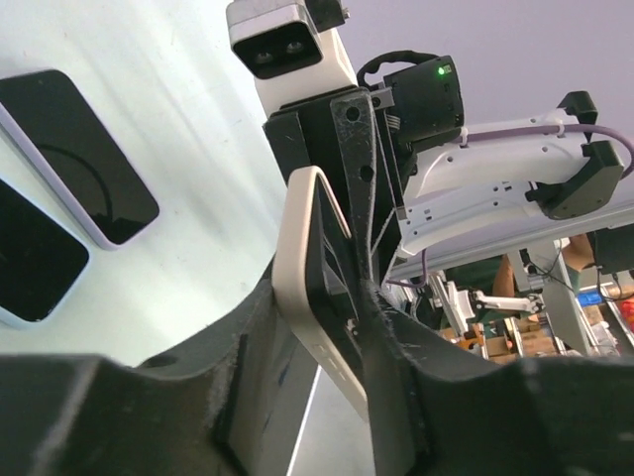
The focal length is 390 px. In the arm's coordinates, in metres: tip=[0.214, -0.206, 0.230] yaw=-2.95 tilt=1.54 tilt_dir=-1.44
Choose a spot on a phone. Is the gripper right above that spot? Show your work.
Phone: at (47, 116)
Going straight down, the gripper lands at: (315, 287)
Gap right in the picture ≈ -0.064 m
Gap up in the picture ≈ 0.185 m
Picture right, in the arm's axes = (cos(yaw), sin(yaw)) = (cos(-2.95), sin(-2.95)) = (-0.982, -0.190)
Picture up, in the arm's axes = (-sin(yaw), cos(yaw)) = (0.190, -0.982)
Move = gap right × picture right + gap up × picture up = -0.064 × (-0.982, -0.190) + 0.185 × (0.190, -0.982) = (0.098, -0.170) m
Target = tip + move = (0.214, -0.206) + (0.098, -0.170) = (0.312, -0.376) m
Length of the move = √(0.098² + (-0.170)²) = 0.196 m
Lined up (within 0.02 m)? 0.196 ≥ 0.02, so no
